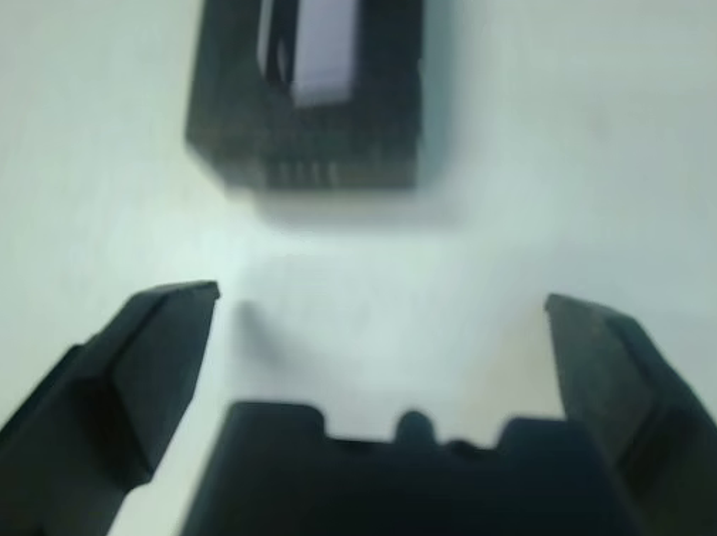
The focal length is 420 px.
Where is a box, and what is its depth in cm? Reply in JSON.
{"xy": [307, 134], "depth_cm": 10.8}
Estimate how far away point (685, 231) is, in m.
0.110
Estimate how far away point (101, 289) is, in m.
0.141
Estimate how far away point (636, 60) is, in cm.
11.6
